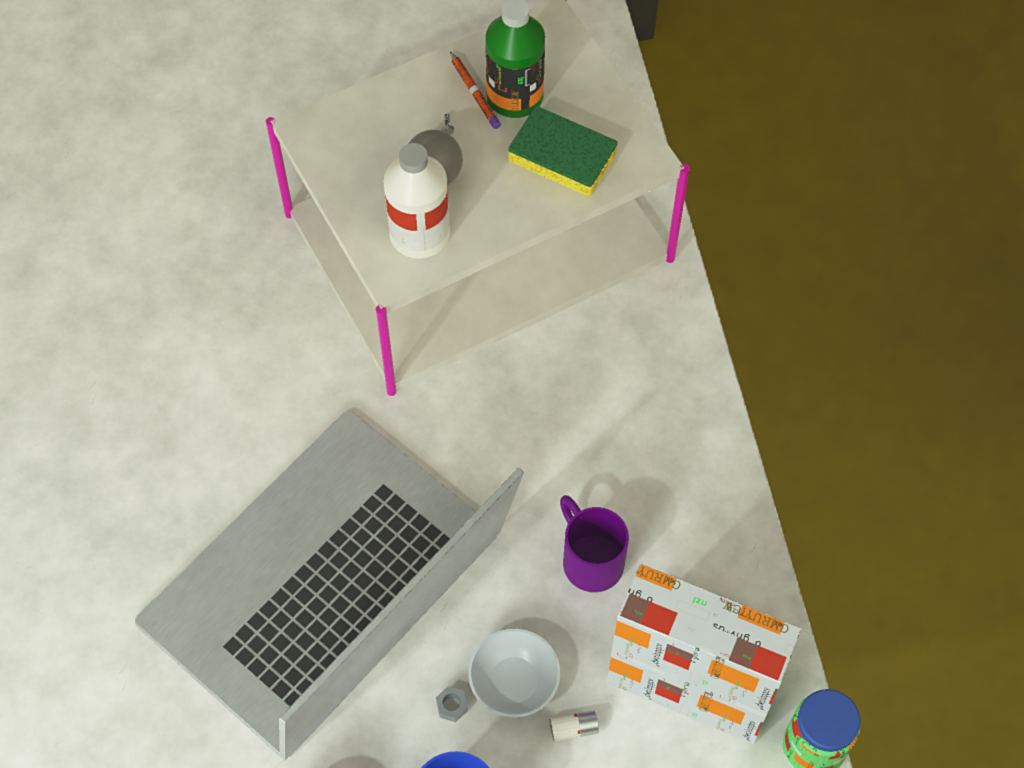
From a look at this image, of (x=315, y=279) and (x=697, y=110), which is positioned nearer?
(x=315, y=279)

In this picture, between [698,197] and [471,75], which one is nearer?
[471,75]

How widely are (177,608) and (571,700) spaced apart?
1.492 ft

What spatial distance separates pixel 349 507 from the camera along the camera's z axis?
2.034 meters

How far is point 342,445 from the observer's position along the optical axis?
207.0 centimetres

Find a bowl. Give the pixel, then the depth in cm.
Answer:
[514, 673], 195.1 cm

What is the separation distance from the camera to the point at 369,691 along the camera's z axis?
1945 mm

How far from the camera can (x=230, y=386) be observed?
2119 mm

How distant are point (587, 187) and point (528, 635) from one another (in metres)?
0.508

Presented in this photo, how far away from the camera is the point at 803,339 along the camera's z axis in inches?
121.12

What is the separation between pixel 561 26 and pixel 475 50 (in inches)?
4.32

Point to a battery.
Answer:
(574, 725)

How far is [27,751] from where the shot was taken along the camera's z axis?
6.279ft

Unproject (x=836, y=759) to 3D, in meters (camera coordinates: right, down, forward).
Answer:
(0.340, 0.393, 1.837)

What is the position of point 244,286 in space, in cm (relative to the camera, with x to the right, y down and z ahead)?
(-33.3, -12.1, 218.3)

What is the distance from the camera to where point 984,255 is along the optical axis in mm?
3156

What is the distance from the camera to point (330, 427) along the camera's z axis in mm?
2081

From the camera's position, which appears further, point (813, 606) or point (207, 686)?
point (813, 606)

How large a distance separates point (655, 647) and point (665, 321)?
512 mm
